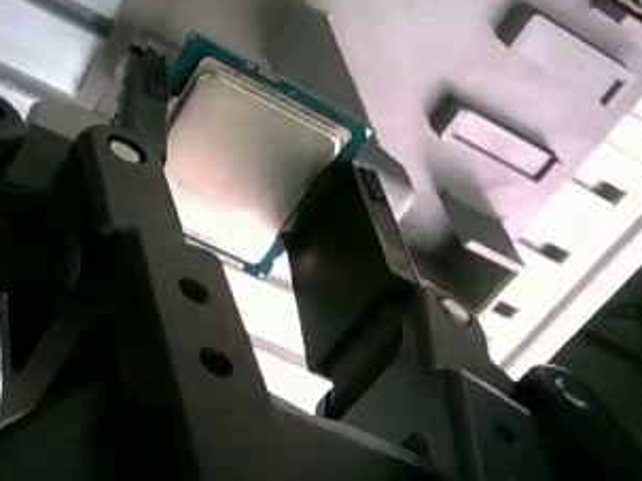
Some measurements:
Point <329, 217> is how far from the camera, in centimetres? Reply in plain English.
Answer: The camera is separated from point <329, 217> by 15.2 centimetres.
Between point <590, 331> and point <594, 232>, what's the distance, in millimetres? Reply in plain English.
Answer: Point <594, 232> lies at a distance from point <590, 331> of about 1152 millimetres.
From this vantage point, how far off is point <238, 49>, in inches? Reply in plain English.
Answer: Point <238, 49> has a depth from the camera of 13.9 inches.
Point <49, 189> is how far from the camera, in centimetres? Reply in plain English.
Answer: The z-distance from the camera to point <49, 189> is 10.2 centimetres.
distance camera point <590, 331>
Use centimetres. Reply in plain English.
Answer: Point <590, 331> is at a depth of 153.7 centimetres.
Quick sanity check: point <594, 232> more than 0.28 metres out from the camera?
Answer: Yes
